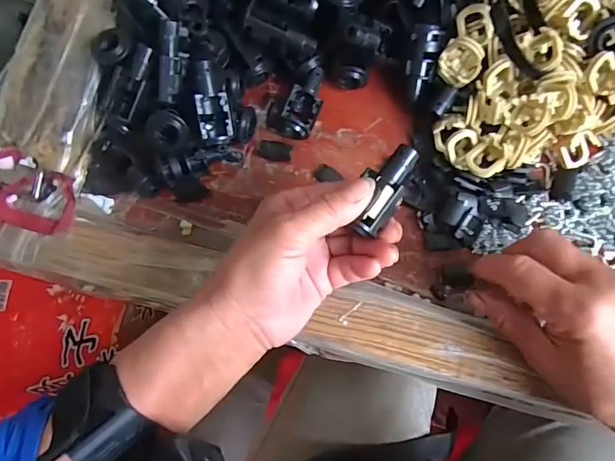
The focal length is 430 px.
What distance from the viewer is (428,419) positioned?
41.0 cm

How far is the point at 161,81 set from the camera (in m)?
0.286

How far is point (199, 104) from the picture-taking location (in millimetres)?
282

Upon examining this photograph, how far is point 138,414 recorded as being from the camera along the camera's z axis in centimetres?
20.5

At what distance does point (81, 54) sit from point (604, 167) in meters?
0.378

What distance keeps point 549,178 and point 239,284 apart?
0.777 feet

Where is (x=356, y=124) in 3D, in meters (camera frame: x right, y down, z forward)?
(0.036, -0.079, 0.321)

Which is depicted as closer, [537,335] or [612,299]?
[612,299]

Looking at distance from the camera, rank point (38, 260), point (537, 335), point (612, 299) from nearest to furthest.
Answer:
point (612, 299) → point (537, 335) → point (38, 260)

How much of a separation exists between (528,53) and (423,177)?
0.339 ft

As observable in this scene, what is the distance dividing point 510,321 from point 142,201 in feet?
0.845

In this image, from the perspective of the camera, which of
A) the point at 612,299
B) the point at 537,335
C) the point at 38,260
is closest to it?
the point at 612,299

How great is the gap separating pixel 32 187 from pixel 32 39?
108 millimetres

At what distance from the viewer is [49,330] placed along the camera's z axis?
621 millimetres

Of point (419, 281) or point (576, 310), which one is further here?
point (419, 281)

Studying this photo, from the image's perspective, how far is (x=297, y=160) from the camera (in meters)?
0.314

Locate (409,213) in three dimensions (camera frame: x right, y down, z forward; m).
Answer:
(0.072, -0.012, 0.303)

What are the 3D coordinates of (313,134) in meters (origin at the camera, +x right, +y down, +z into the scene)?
(0.004, -0.071, 0.321)

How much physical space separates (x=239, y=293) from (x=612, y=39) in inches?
11.24

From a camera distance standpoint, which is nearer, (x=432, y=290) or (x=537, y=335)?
(x=537, y=335)

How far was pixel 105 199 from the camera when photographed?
31.0 centimetres

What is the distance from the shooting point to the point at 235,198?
30.8cm

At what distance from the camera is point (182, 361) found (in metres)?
0.208
